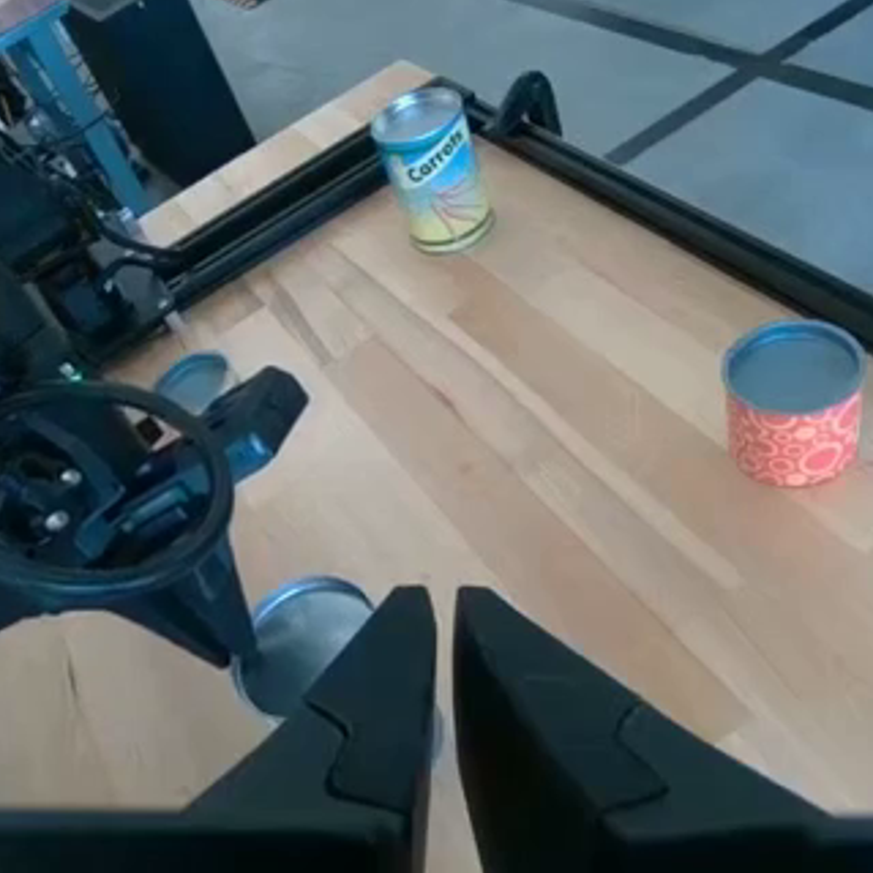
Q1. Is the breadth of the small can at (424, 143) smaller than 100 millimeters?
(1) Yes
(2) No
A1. 1

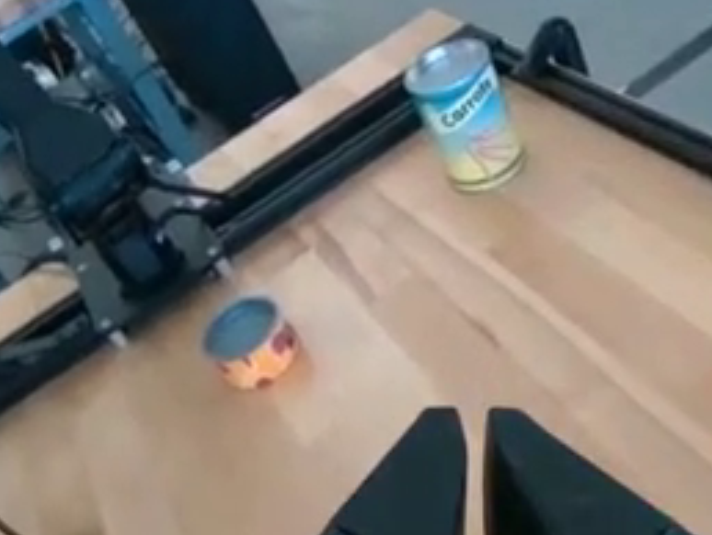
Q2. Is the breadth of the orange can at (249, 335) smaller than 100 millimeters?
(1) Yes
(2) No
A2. 1

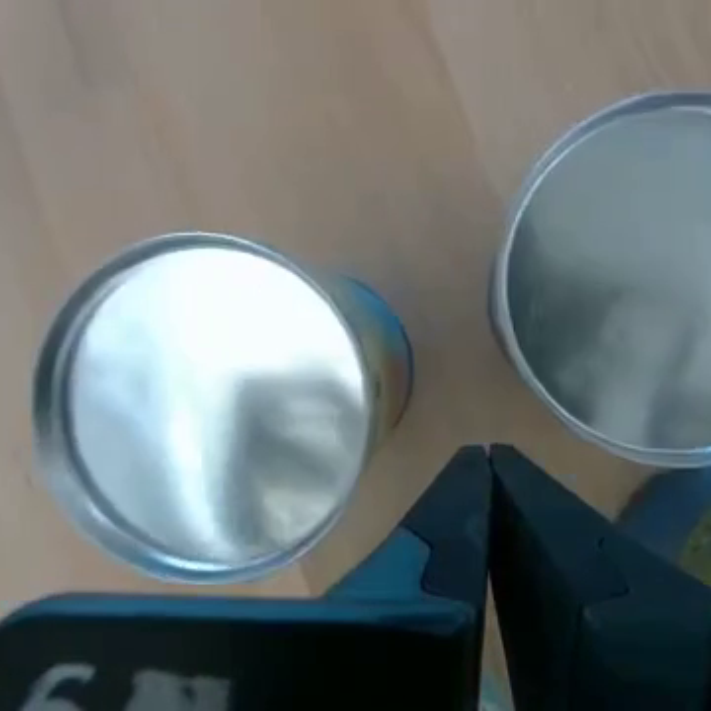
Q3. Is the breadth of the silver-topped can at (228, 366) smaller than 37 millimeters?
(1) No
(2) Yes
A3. 1

